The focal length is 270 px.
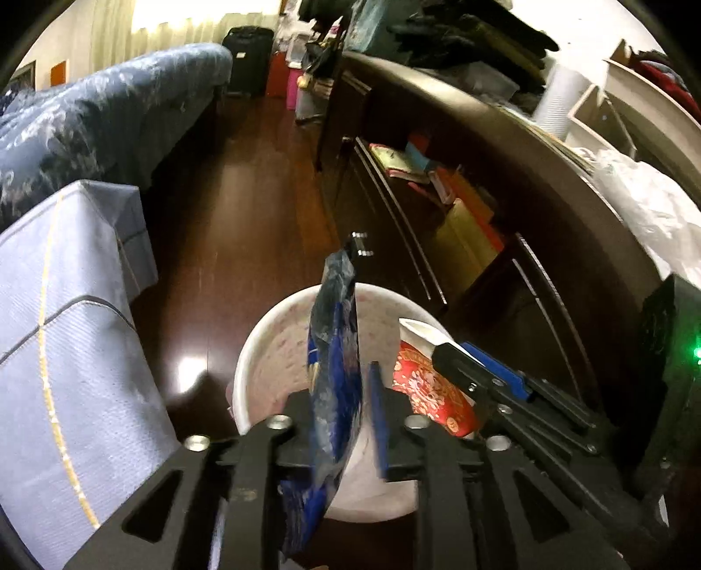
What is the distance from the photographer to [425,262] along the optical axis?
44.5cm

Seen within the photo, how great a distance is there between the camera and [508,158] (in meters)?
0.244

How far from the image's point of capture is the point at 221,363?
2.007 feet

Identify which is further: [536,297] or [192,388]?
[192,388]

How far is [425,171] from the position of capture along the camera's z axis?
64.9 cm

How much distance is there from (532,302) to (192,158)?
1480 mm

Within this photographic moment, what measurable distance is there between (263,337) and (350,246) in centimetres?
56.1

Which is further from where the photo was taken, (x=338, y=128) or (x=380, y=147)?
(x=338, y=128)

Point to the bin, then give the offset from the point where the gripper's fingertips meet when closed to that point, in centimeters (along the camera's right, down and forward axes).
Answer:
(263, 346), offset (-7.2, 0.5, 9.5)

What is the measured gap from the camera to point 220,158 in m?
1.120

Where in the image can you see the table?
[65,329]

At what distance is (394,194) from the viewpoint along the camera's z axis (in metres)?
0.554

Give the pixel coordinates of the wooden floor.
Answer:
[245, 210]

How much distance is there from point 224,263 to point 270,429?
0.811 meters

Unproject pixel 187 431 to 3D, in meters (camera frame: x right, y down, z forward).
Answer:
(-0.369, 0.303, 0.494)

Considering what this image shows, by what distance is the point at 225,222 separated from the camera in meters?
0.883

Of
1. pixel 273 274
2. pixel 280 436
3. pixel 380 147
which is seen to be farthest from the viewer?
pixel 273 274

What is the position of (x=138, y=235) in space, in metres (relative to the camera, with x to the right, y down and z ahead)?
(-0.314, -0.100, 0.310)

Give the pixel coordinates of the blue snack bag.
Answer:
(335, 350)

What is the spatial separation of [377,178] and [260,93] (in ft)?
7.164

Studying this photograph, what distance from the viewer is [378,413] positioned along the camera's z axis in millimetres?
88
